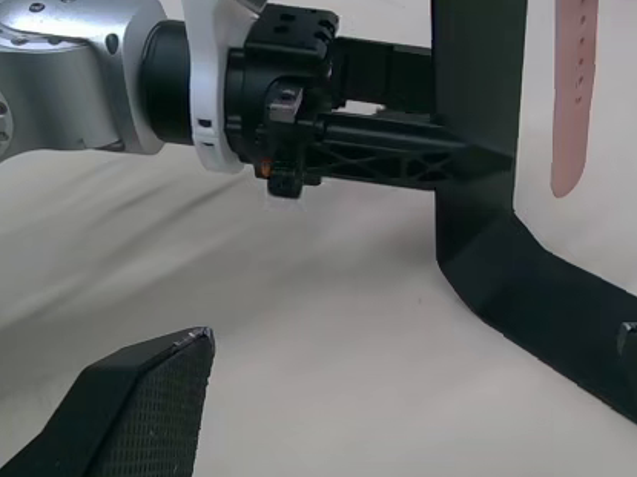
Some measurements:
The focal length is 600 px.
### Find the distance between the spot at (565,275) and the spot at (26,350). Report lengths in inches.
The distance is about 10.7 inches.

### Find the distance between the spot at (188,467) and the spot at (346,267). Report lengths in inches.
The distance is about 9.0 inches.

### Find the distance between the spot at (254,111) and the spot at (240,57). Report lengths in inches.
The distance is about 0.8 inches.

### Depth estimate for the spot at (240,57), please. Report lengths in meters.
I'd estimate 0.232 meters.

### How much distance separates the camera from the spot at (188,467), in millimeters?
The camera is 87 millimeters from the spot at (188,467).

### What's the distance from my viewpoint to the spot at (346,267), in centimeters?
31.3 centimeters.

